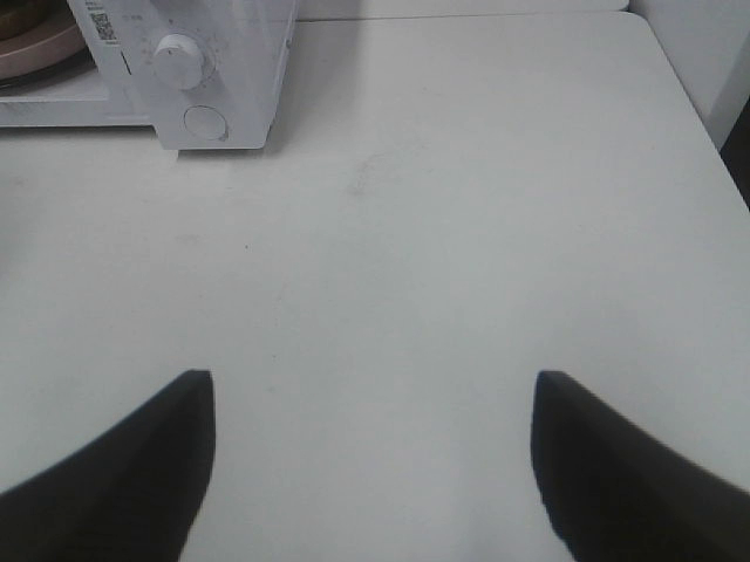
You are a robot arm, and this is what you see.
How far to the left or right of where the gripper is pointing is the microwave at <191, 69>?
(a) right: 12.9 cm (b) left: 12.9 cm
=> (b) left: 12.9 cm
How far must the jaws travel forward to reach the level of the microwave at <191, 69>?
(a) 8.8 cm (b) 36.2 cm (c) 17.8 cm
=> (b) 36.2 cm
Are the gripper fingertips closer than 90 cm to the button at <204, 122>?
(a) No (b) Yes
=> (b) Yes
